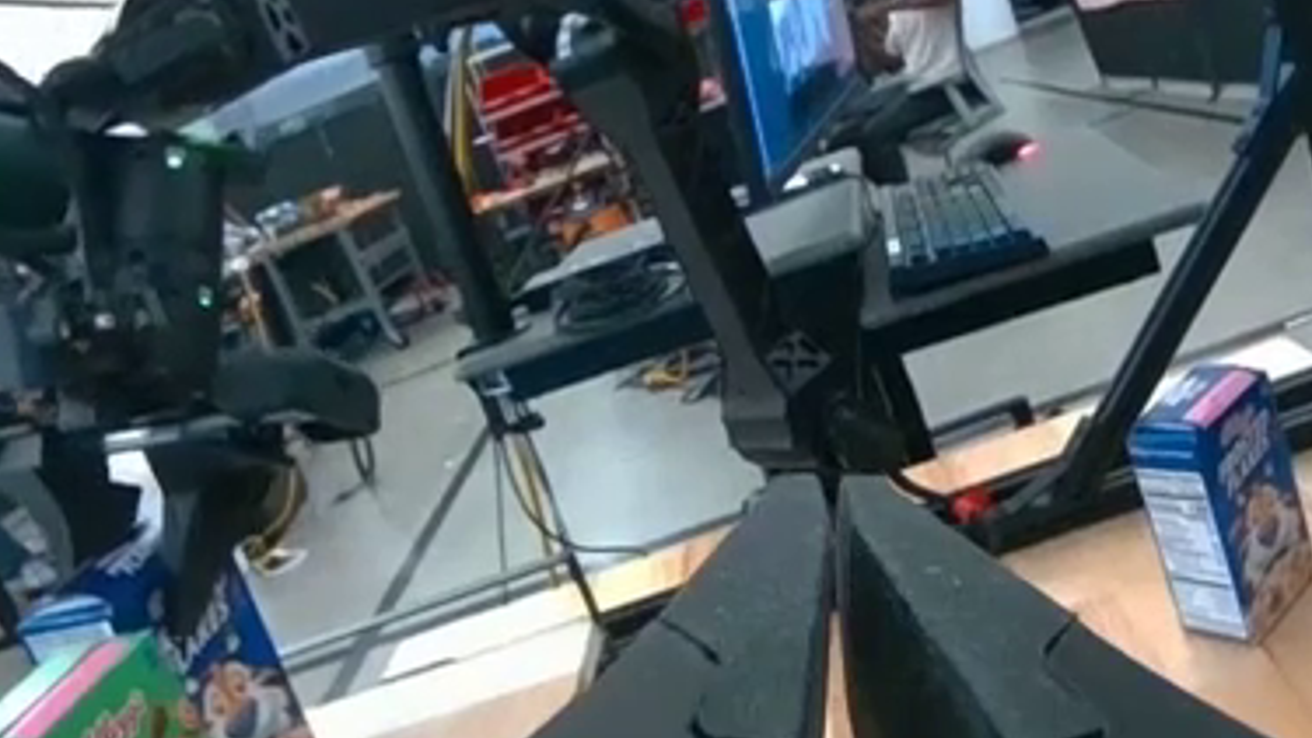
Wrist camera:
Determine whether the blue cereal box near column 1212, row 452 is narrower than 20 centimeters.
yes
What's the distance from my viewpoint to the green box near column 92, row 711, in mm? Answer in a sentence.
The depth of the green box near column 92, row 711 is 325 millimeters.
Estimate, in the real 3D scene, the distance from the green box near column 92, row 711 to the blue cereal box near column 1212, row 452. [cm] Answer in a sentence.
The green box near column 92, row 711 and the blue cereal box near column 1212, row 452 are 47.6 centimeters apart.
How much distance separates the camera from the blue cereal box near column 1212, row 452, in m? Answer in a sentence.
Seen from the camera, the blue cereal box near column 1212, row 452 lies at a depth of 0.546 meters.
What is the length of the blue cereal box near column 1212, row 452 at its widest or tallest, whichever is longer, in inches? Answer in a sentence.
Judging from the image, the blue cereal box near column 1212, row 452 is about 5.4 inches long.
